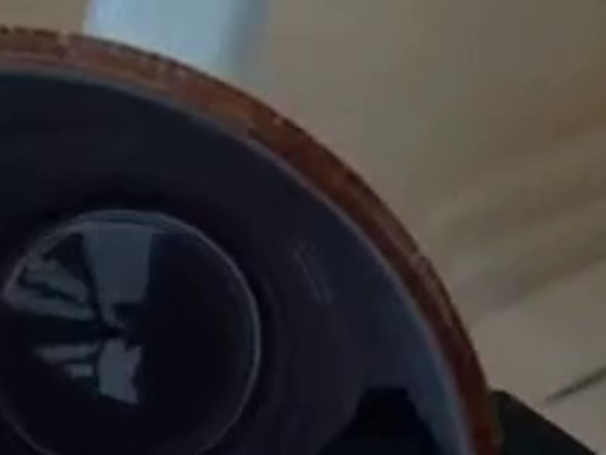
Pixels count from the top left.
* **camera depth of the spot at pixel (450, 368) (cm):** 8
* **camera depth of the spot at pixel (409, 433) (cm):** 9
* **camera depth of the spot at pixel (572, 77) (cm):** 20
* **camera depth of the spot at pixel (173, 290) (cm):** 15
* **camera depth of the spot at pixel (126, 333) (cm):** 15
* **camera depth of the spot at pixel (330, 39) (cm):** 19
